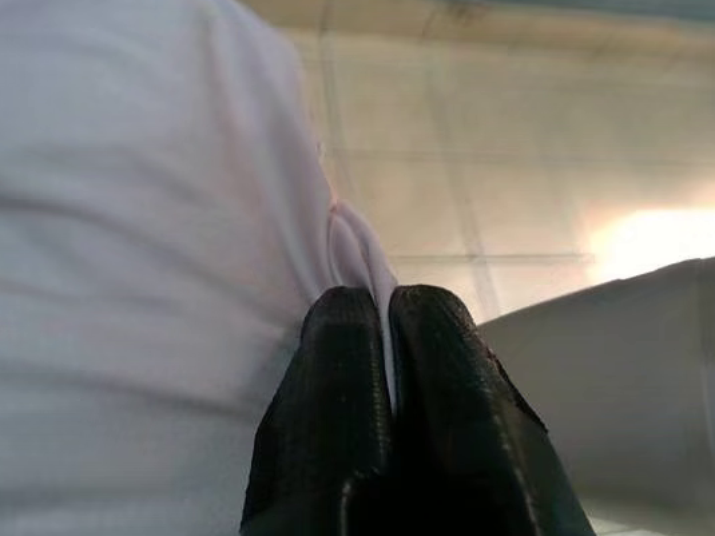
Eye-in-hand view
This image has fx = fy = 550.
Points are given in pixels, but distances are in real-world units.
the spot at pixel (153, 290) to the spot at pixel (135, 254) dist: 8mm
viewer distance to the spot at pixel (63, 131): 108mm
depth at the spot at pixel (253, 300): 102mm
